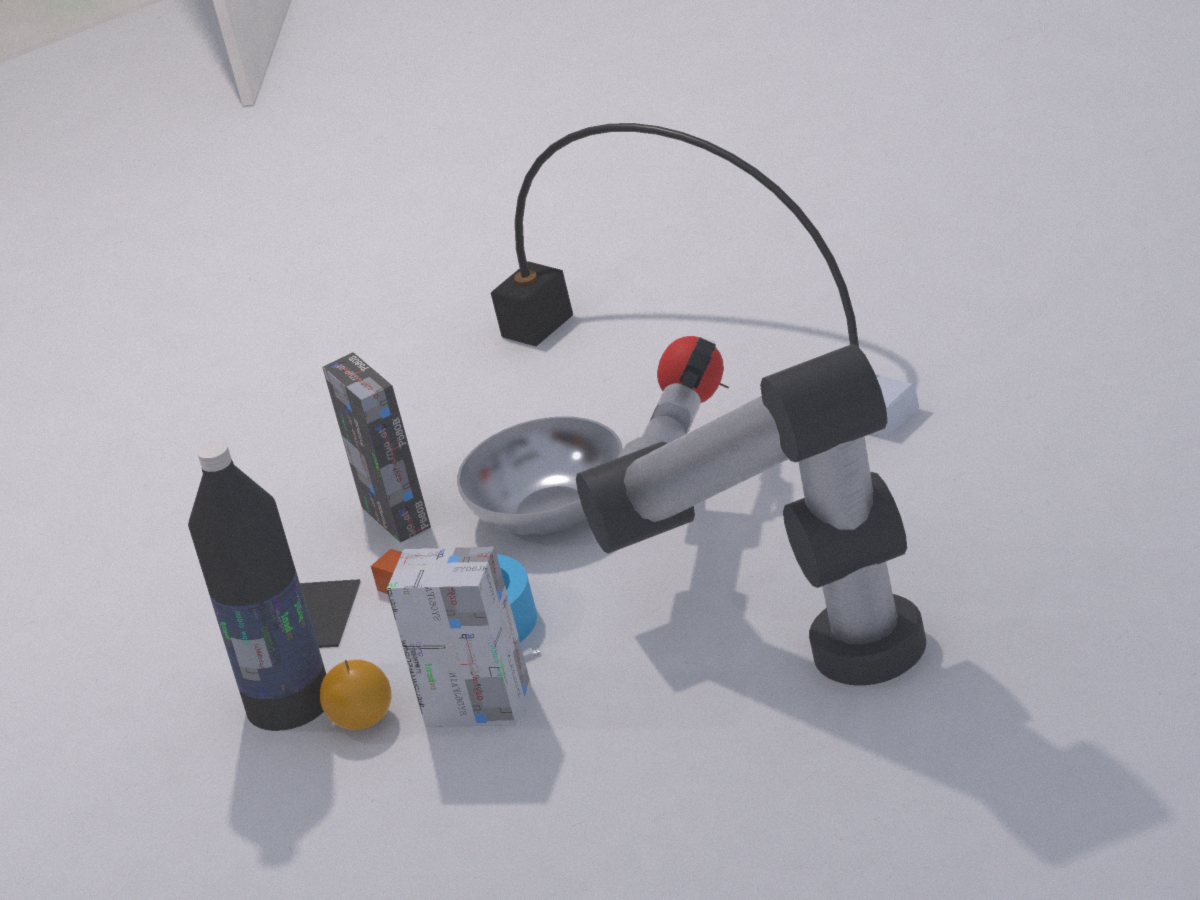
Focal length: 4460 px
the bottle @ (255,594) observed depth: 432 centimeters.
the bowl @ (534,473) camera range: 467 centimeters.
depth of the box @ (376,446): 457 centimeters.
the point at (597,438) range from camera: 465 centimeters.
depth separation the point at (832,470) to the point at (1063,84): 99 centimeters.
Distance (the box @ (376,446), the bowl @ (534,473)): 19 centimeters.
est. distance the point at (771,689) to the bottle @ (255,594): 51 centimeters.
